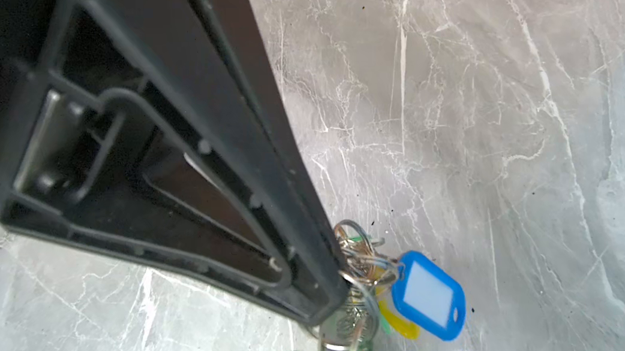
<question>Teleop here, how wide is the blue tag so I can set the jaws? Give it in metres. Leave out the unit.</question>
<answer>0.023</answer>
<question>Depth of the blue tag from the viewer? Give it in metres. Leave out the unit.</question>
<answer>0.154</answer>
